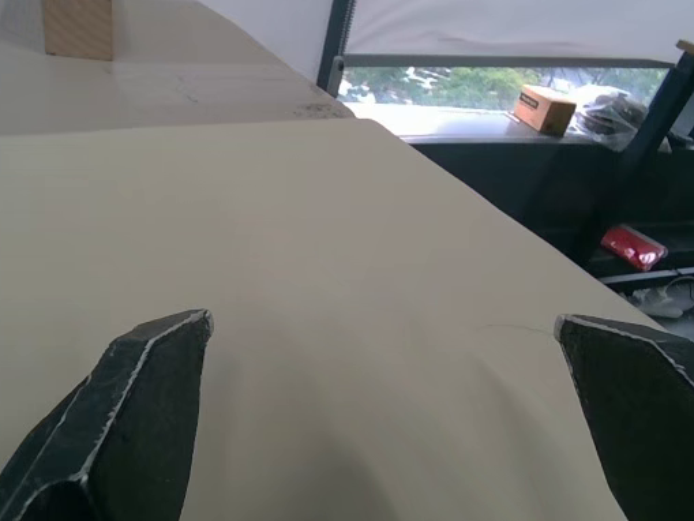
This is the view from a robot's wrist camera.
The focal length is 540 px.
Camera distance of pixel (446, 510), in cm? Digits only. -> 11.0
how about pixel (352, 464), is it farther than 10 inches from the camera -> Nope
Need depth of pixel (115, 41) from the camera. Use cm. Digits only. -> 32.6
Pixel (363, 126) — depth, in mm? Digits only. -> 313
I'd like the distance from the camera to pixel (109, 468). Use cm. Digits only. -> 6.0
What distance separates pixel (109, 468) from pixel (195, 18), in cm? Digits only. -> 42.1
